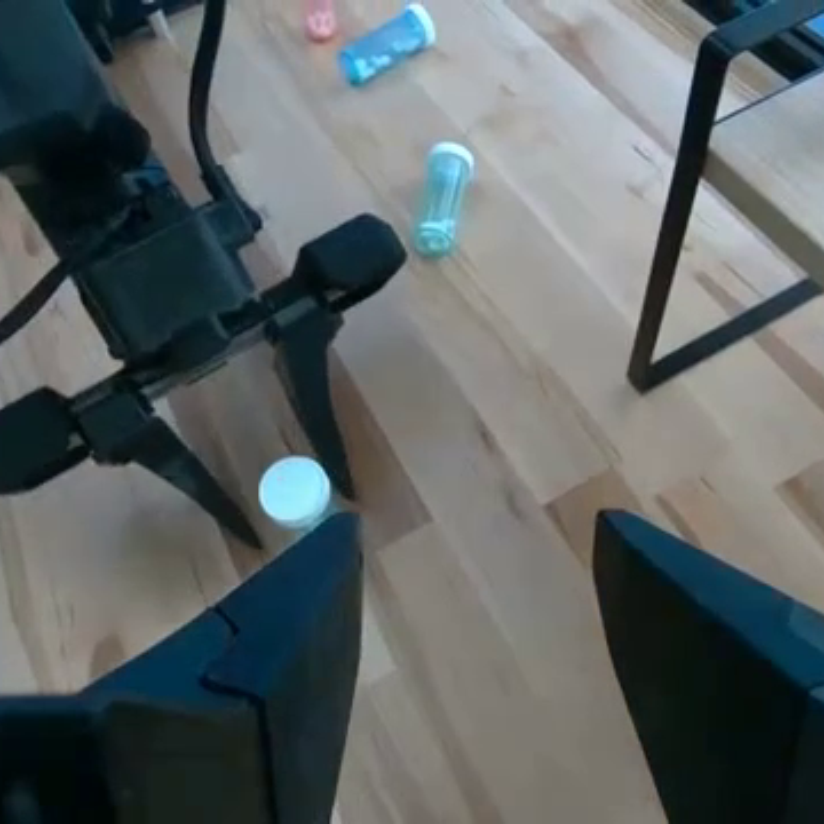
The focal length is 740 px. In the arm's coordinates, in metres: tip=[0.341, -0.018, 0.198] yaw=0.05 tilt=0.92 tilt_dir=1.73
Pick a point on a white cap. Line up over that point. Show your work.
White cap: pixel (296, 490)
Where the gripper would land: (525, 740)
Gap right in the image: about -0.078 m
Gap up in the image: about 0.079 m
Image right, in the arm's axes = (cos(yaw), sin(yaw)) = (cos(0.05), sin(0.05)) = (0.999, 0.050)
Image up, in the arm's axes = (-sin(yaw), cos(yaw)) = (-0.050, 0.999)
Move = gap right * image right + gap up * image up = -0.078 * (0.999, 0.050) + 0.079 * (-0.050, 0.999) = (-0.082, 0.075) m
Goal = tip + move = (0.341, -0.018) + (-0.082, 0.075) = (0.259, 0.057) m
Length of the move = sqrt((-0.082)^2 + 0.075^2) = 0.111 m
Lined up before moving (within 0.02 m)? 0.111 >= 0.02, so no
